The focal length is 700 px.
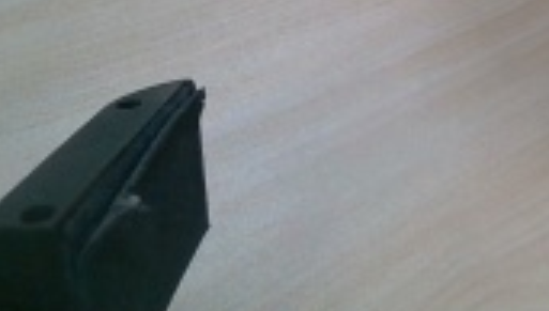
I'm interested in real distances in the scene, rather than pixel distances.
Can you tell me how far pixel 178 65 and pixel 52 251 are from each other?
114mm

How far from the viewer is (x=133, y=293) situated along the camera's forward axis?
0.08 meters

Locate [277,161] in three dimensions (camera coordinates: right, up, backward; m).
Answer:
(0.001, -0.001, -0.174)

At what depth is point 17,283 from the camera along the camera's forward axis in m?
0.07

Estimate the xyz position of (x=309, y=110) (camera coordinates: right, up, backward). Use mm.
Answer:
(10, 12, -181)

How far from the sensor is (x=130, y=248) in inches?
3.17

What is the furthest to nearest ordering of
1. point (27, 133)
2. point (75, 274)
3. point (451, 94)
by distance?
point (451, 94) > point (27, 133) > point (75, 274)

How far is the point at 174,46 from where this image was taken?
18.0 cm

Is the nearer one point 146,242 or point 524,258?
point 146,242

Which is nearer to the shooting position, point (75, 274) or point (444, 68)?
point (75, 274)

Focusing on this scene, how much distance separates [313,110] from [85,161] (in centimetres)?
10.7

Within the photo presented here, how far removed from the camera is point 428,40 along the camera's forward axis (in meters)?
0.20

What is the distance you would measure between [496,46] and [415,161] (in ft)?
0.16

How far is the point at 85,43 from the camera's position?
0.576 feet

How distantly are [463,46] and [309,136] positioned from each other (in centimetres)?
5.7

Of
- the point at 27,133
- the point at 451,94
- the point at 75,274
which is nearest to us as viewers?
the point at 75,274

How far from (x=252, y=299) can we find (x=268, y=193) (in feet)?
0.08

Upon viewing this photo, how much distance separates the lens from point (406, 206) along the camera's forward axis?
0.580 feet

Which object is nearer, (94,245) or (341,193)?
(94,245)

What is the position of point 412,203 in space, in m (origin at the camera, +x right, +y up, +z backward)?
(0.036, -0.012, -0.177)

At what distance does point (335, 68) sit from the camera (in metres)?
0.19

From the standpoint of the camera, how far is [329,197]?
0.570 feet

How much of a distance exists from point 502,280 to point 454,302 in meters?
0.01
